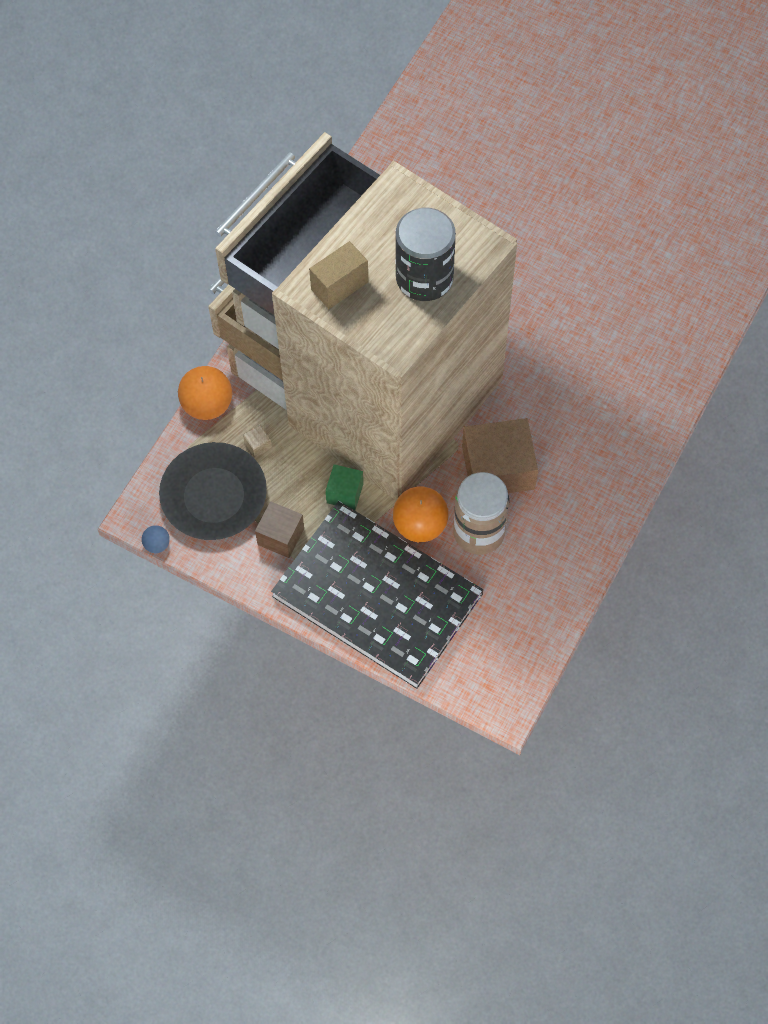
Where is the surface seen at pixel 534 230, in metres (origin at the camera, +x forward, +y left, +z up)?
(2.764, -0.233, 0.436)

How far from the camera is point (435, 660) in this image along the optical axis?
2479 millimetres

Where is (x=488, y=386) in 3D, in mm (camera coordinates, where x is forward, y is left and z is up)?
(2611, -153, 184)

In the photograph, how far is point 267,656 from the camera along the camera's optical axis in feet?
10.462

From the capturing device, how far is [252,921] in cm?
299.9

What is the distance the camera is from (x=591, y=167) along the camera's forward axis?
110.63 inches

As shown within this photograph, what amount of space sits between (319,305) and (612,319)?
23.68 inches

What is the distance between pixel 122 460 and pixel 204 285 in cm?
40.4

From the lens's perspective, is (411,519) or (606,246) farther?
(606,246)

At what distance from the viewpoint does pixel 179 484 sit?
2583 mm

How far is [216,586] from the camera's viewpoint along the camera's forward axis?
2.529m

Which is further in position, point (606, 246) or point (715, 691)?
point (715, 691)

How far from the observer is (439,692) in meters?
2.463

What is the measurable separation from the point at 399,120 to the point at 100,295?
889mm

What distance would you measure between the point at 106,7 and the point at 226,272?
1641 mm

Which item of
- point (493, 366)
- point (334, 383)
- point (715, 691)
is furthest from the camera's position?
point (715, 691)

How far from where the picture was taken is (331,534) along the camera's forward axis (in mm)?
2535
